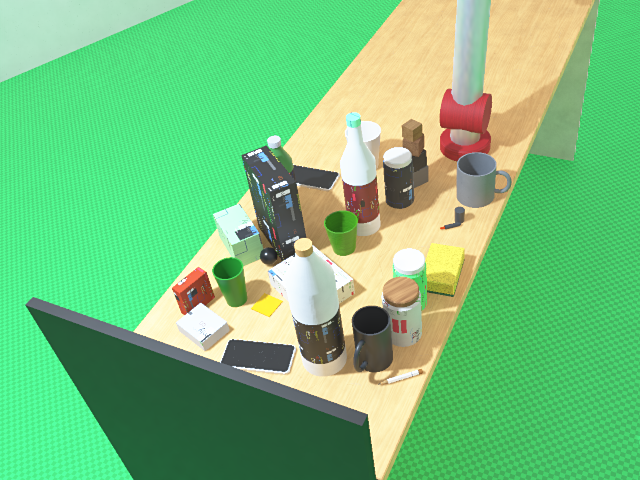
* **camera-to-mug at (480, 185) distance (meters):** 1.59
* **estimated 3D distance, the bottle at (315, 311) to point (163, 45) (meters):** 3.14
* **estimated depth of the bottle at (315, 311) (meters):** 1.21
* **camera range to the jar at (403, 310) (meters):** 1.29
